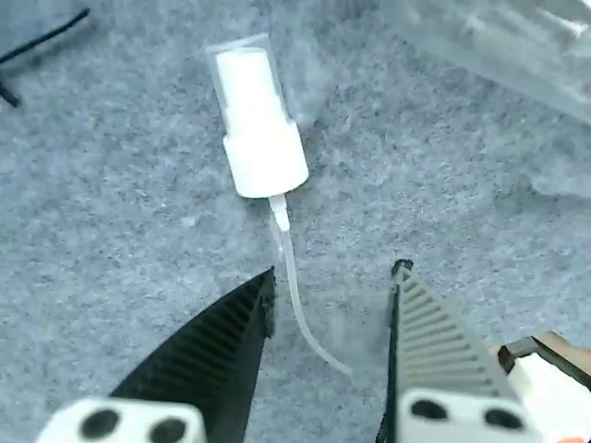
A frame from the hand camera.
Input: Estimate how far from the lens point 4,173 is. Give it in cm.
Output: Estimated at 13.3 cm.
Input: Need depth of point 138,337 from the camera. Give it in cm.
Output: Close to 17.4 cm.
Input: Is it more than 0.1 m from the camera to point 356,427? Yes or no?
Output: Yes.
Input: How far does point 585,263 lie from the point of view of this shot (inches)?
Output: Looks like 6.5 in.
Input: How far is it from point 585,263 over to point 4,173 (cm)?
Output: 21.3 cm
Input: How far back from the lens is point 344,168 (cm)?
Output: About 13.8 cm.
